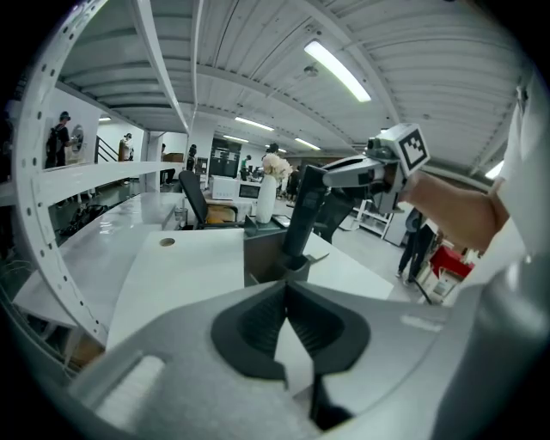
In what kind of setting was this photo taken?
The photo was taken in a large indoor workspace with a white ceiling and bright strip lights.
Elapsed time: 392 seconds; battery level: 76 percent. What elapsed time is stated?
The stated elapsed time is 392 seconds.
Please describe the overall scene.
A dark gripper is in the foreground, facing a white table that holds a dark box-like object and a white vase of pale flowers. A person's arm reaches in from the right near a device bearing a black-and-white square marker. White shelving stands on the left, and chairs and several people are visible in the background of the room.
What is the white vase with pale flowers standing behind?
A dark box-like object on the table
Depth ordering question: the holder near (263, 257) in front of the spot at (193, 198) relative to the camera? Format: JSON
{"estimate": true}
